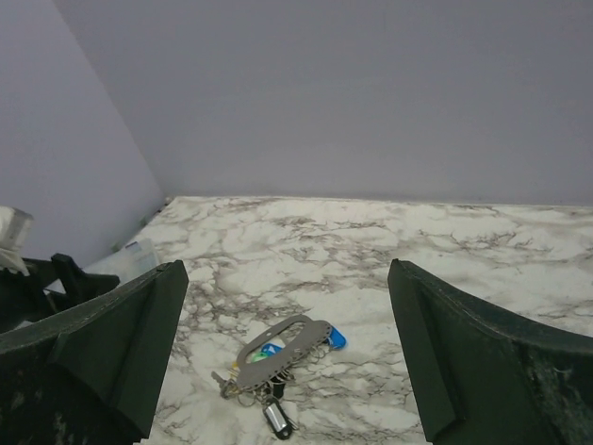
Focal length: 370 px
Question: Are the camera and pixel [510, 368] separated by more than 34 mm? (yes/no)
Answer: Yes

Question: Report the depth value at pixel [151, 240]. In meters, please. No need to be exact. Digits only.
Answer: 0.77

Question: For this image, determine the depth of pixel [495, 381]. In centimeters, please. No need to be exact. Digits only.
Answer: 7

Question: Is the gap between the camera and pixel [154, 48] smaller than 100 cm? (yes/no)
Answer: Yes

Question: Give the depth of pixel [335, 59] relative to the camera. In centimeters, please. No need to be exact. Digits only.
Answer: 61

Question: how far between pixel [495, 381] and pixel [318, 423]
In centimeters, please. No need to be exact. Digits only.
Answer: 42

